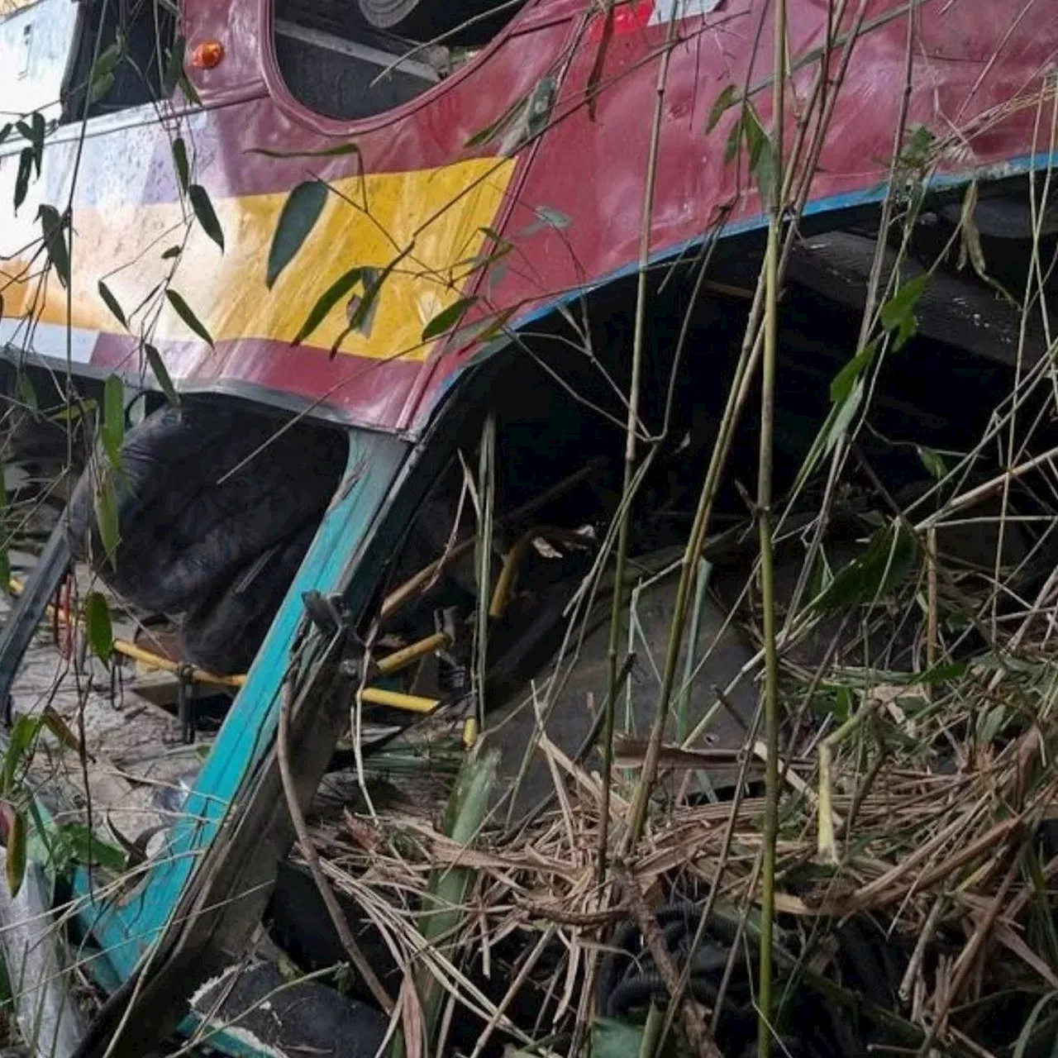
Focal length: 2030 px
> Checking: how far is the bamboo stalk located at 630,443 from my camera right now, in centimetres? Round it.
Approximately 272 cm.
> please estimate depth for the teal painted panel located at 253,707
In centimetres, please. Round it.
I'd say 354 cm.
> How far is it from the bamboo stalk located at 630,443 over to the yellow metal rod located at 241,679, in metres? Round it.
1.97 m
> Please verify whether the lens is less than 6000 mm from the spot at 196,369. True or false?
True
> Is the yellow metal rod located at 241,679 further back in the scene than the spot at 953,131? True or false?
True
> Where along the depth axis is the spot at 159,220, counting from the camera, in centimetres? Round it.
It's 445 cm away.
